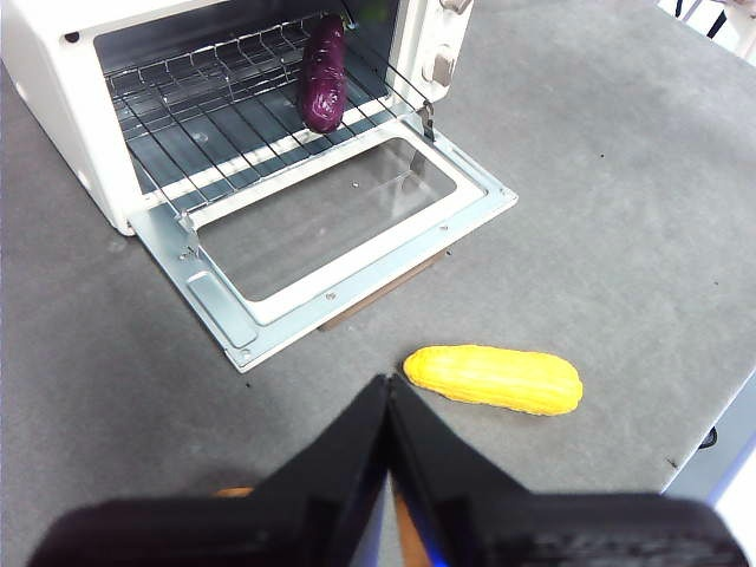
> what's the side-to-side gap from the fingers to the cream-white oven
Best guess: 20.2 centimetres left.
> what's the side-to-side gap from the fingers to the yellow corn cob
Best guess: 7.7 centimetres right.
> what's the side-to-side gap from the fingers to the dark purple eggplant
Best guess: 5.8 centimetres left.
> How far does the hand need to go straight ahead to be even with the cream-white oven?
Around 23.7 centimetres forward.
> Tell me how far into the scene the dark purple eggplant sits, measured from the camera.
Approximately 47.6 centimetres.
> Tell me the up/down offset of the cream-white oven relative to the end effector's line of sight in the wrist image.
7.8 centimetres up in the tool frame.
